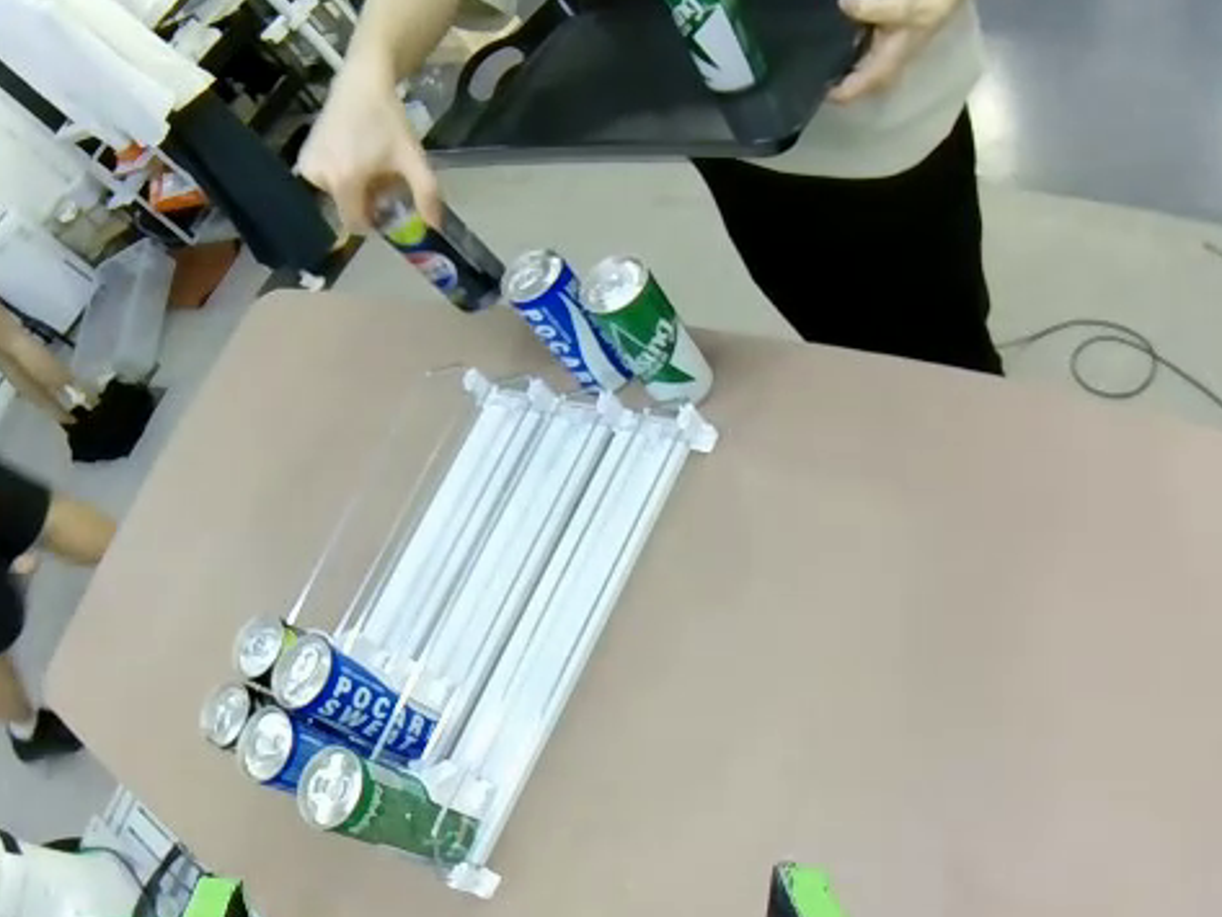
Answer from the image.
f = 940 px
Operator: When the tray at column 595, row 81 is moved to the dark can at column 319, row 683, is the motion up or down in the image?
(A) down
(B) up
Robot: A
Operator: Relative to the tray at column 595, row 81, tell me if the dark can at column 319, row 683 is right or left in the image.
(A) right
(B) left
Robot: B
Operator: Which way must the green can at column 722, row 50 move to reach the rack at column 481, row 605, left or right?
(A) right
(B) left
Robot: B
Operator: Is the width of the dark can at column 319, row 683 greater than 1 in?
(A) Yes
(B) No
Robot: A
Operator: vertically in the picture, does the rack at column 481, row 605 go down or up to reach the green can at column 722, row 50?
(A) down
(B) up
Robot: B
